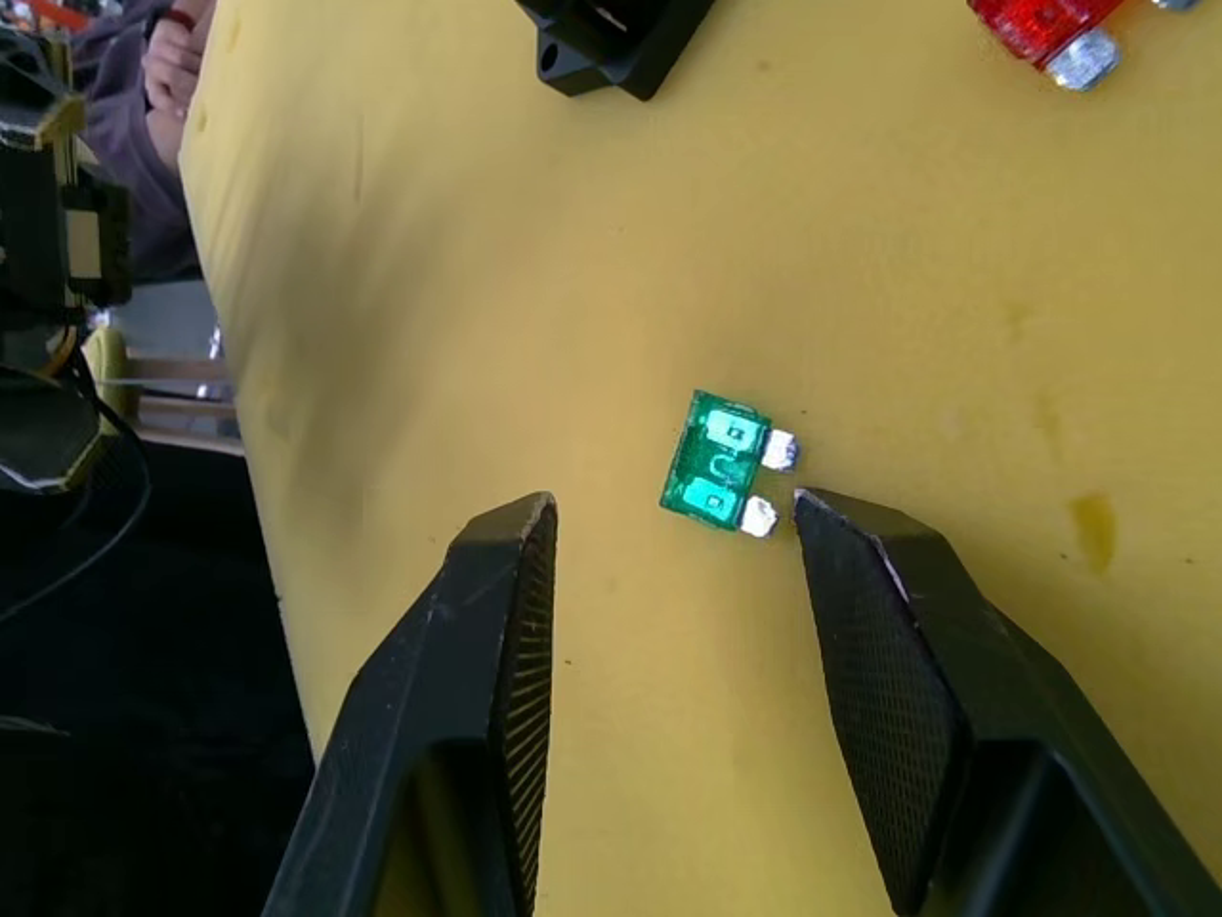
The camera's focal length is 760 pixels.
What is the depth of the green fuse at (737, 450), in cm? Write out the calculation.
Physical size ≈ 1.8 cm
Opposite edges: (714, 524), (751, 409)
Apparent size = √((751 - 714)² + (524 - 409)²) = 121 px
Depth = focal length × physical size / apparent size = 760 × 1.8 / 121 = 11.3 cm
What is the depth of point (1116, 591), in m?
0.078
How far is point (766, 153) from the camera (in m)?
0.119
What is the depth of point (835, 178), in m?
0.109
